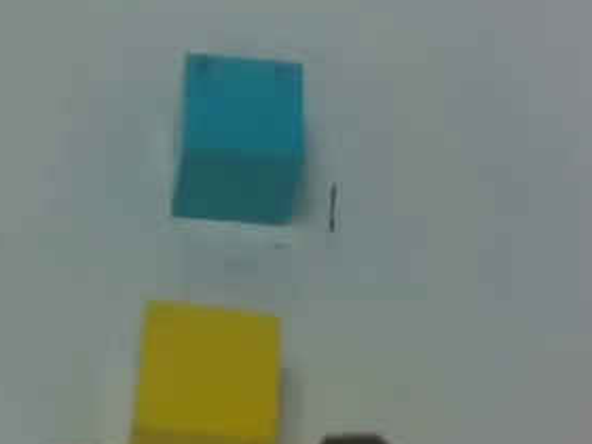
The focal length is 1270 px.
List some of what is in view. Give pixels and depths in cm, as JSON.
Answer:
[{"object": "yellow cube", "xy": [206, 392], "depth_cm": 35.7}, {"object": "blue cube", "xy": [239, 134], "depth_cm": 41.1}]

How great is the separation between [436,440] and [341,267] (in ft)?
0.219

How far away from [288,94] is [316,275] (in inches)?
2.41

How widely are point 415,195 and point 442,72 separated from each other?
63mm

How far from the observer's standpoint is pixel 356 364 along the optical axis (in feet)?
1.339

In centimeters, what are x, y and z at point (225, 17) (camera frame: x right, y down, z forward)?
(-2.7, -7.9, 49.4)

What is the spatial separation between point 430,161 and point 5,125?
0.500ft

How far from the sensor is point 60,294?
405 millimetres

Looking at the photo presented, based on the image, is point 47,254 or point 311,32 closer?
point 47,254

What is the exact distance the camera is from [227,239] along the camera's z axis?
0.430 metres

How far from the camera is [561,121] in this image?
485mm

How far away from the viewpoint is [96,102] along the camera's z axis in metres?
0.457

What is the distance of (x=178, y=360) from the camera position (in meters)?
0.360

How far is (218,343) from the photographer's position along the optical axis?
1.200 feet

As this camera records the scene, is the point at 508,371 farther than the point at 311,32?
No

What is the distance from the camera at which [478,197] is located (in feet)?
1.499

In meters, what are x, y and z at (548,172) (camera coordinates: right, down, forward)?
(0.089, -0.018, 0.469)

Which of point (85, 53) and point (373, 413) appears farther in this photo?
point (85, 53)
